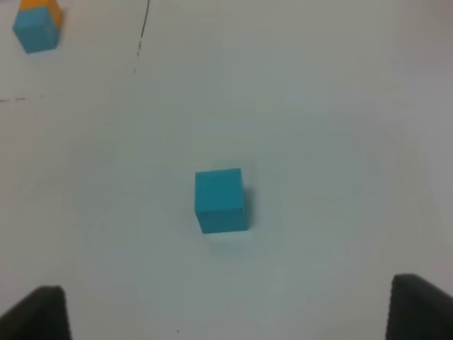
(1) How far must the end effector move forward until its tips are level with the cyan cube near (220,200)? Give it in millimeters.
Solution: The cyan cube near (220,200) is 251 mm ahead.
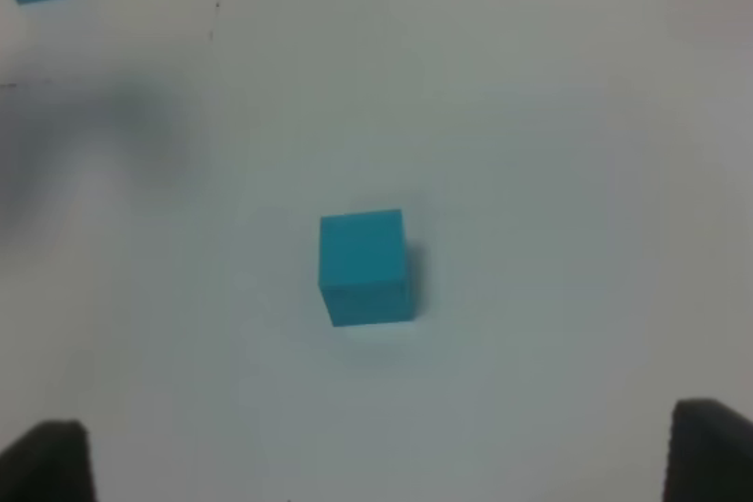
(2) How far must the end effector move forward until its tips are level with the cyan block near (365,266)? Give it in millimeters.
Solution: The cyan block near (365,266) is 252 mm ahead.
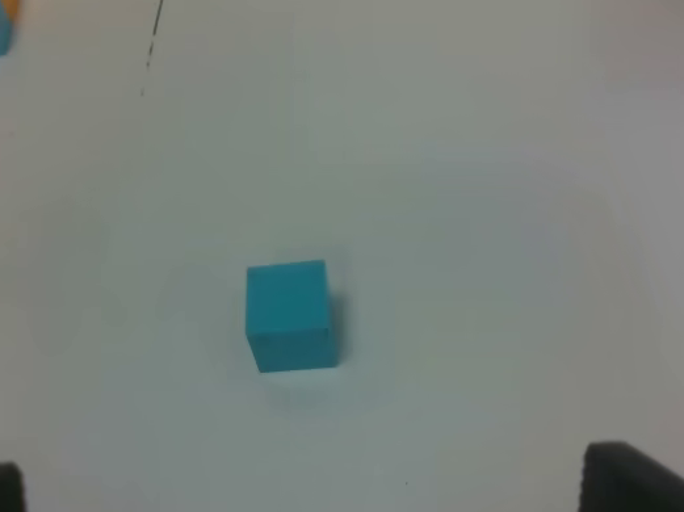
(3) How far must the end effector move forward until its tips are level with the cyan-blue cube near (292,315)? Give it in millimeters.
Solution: The cyan-blue cube near (292,315) is 251 mm ahead.
